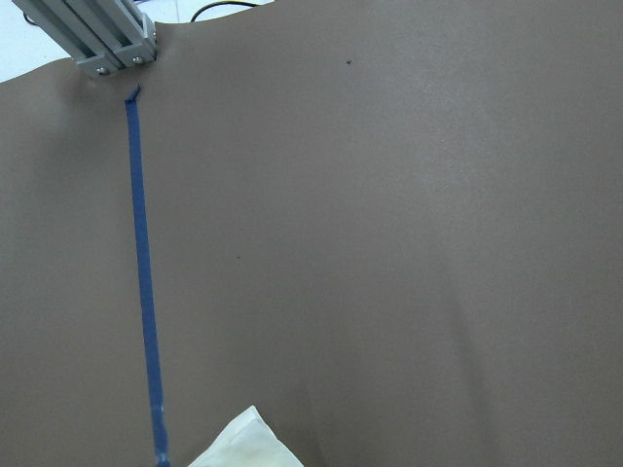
Which is further into the scene, the spot at pixel <403, 235> or the spot at pixel <5, 24>?
=> The spot at pixel <5, 24>.
In this image, which is closer: the spot at pixel <603, 356> or the spot at pixel <203, 254>?
=> The spot at pixel <603, 356>.
what depth is the spot at pixel <440, 234> at
=> 0.311m.
what depth is the spot at pixel <274, 182> at
=> 0.343m.
Say how far the spot at pixel <5, 24> is from the spot at pixel <603, 356>.
=> 0.744m.
In the actual world, the spot at pixel <203, 254> is how far from the spot at pixel <274, 182>?
=> 0.076m.
What depth would a depth sensor at the camera report for the spot at pixel <119, 371>?
=> 0.326m.
I'd like to know the distance between the spot at pixel <440, 234> and the spot at pixel <403, 235>.
=> 0.025m.
